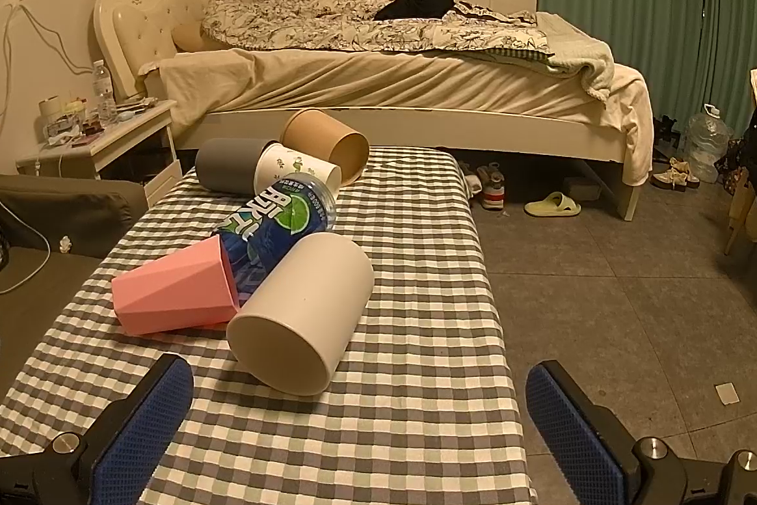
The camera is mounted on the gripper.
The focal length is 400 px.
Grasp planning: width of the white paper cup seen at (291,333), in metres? Looks like 0.064 m.
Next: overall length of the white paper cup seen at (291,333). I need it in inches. Looks like 4.4 in.
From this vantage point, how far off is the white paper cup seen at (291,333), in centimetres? I'd say 21.1 cm.
